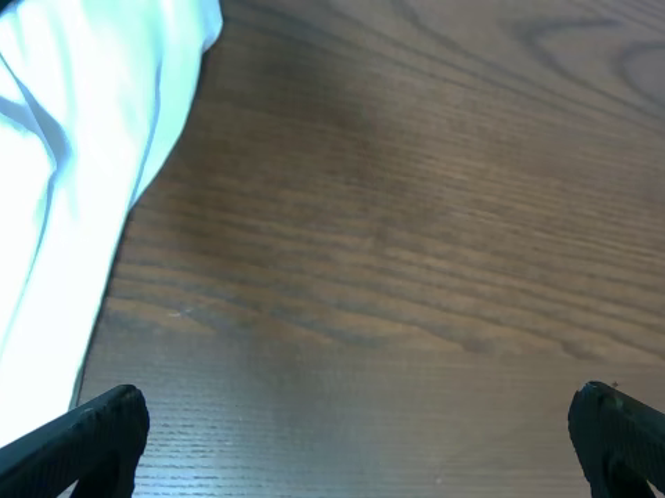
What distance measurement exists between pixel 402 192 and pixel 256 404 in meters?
0.163

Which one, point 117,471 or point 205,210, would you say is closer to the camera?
point 117,471

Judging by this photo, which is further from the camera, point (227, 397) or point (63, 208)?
point (227, 397)

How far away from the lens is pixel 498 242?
1.034 ft

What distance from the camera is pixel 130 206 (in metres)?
0.263

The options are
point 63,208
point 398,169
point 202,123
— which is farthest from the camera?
point 398,169

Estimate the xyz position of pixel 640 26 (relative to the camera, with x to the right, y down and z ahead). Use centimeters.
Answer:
(27.0, -19.5, 37.4)

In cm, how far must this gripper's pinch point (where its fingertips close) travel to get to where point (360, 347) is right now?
19.1

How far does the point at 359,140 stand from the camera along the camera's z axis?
0.992 ft

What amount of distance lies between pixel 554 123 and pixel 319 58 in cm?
18.8

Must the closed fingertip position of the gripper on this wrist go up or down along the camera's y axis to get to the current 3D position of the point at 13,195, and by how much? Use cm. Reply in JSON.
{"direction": "up", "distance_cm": 5.8}

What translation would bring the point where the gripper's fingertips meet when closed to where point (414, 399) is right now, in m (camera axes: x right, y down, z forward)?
(0.048, 0.063, 0.192)

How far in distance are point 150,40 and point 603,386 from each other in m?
0.269

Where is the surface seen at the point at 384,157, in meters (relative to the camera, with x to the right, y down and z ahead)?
(0.036, -0.063, 0.305)

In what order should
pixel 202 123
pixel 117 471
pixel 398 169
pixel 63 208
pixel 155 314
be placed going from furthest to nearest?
pixel 398 169, pixel 202 123, pixel 155 314, pixel 63 208, pixel 117 471

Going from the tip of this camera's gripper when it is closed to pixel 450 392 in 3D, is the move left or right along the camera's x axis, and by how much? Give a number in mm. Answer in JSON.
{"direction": "right", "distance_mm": 73}

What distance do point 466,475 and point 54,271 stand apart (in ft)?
0.882

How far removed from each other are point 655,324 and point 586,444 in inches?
12.73

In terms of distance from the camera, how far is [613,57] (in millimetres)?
362

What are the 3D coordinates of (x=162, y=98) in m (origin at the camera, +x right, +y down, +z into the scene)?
(-0.097, -0.086, 0.263)

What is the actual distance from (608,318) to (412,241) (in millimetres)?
169

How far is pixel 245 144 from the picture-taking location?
0.936ft

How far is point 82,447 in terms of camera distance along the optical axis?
76mm

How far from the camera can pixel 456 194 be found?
313 mm

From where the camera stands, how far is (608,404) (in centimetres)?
8.1

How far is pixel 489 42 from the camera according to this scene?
1.104 ft

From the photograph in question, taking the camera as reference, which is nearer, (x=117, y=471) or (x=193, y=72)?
(x=117, y=471)
